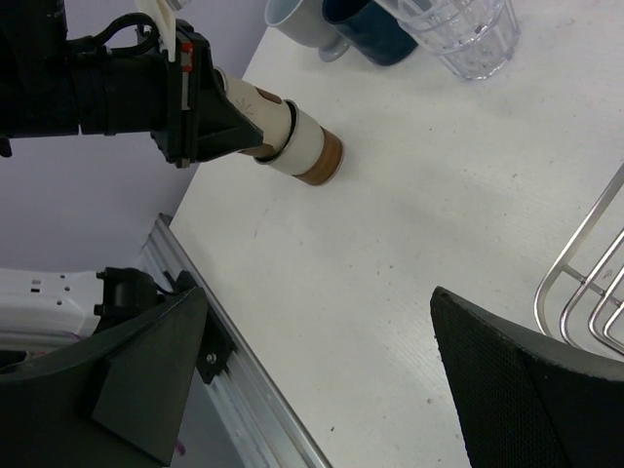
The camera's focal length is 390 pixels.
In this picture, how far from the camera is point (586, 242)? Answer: 10.5 in.
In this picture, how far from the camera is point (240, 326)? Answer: 19.9 in.
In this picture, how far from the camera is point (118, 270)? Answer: 18.7 in.
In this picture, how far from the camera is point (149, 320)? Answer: 4.1 in.
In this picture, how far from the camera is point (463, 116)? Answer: 14.1 in.
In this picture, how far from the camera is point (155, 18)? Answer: 9.6 in.
